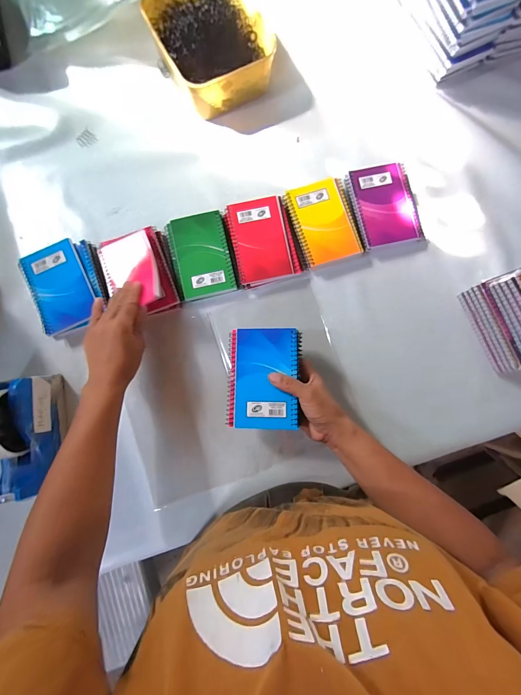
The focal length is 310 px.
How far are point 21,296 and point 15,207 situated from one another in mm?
142

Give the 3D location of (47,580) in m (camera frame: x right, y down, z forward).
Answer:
(-0.186, 0.203, 0.271)

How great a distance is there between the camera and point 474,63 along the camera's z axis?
53.1 cm

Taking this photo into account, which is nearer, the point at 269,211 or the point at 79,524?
the point at 79,524

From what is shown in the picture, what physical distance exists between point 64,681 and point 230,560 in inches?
4.81

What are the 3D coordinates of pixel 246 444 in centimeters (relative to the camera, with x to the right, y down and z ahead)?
(-2.1, 14.5, 46.6)

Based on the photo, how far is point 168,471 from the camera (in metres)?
0.459

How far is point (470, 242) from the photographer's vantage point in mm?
504

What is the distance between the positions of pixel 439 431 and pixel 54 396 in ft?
1.869

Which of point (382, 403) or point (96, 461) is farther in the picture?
point (382, 403)

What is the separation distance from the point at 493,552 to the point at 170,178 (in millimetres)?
649

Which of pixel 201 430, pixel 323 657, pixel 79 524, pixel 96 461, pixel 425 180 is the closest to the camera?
pixel 323 657

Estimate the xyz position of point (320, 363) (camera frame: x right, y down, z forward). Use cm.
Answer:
(9.2, 2.5, 47.8)

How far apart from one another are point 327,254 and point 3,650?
1.729 feet

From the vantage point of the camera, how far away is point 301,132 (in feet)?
1.733

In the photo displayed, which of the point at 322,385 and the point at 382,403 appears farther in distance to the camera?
the point at 382,403

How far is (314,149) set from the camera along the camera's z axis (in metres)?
0.527

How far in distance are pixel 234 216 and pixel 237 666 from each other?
0.494 meters

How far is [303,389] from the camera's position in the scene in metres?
0.388

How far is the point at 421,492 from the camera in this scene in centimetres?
34.0

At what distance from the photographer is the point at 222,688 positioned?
0.173 metres

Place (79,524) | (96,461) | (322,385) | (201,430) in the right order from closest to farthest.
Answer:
(79,524)
(96,461)
(322,385)
(201,430)

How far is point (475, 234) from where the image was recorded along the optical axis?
504 millimetres
